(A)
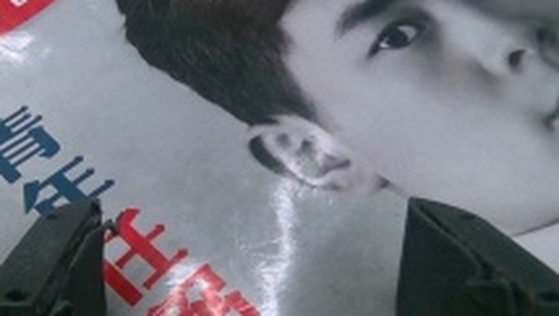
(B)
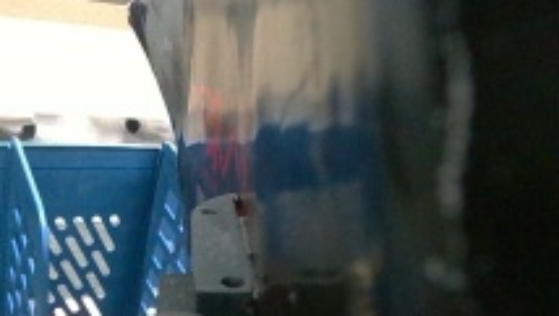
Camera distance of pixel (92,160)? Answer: 29.9 cm.
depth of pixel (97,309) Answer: 34.6 cm.
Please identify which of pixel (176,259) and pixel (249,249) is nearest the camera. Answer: Pixel (249,249).
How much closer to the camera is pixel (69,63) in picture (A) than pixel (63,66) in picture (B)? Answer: 137.1 cm.
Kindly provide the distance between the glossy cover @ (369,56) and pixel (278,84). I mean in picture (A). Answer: 2.5 cm.
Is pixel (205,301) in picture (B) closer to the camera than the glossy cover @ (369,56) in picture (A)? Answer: Yep.
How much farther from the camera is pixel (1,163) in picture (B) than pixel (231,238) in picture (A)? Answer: 15.6 cm.
